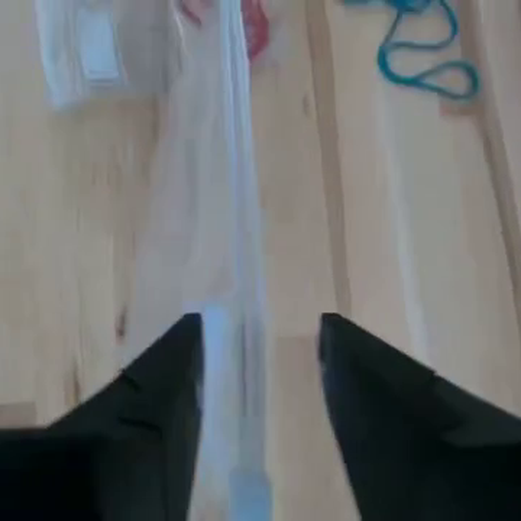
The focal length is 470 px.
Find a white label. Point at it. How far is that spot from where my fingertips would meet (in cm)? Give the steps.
Where the fingertips would meet: at (273, 338), depth ≈ 10.9 cm
White label: at (94, 23), depth ≈ 29.7 cm
Forward = object depth - fingertip depth = 29.7 - 10.9 = 18.8 cm
Right of the fingertips ≈ -9.5 cm
Down from the fingertips ≈ -16.7 cm
Total distance = √(forward² + right² + down²) = √(18.8² + (-9.5)² + (-16.7)²) = 26.9 cm
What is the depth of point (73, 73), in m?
0.291
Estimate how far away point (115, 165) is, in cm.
28.5
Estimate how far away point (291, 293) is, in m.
0.282
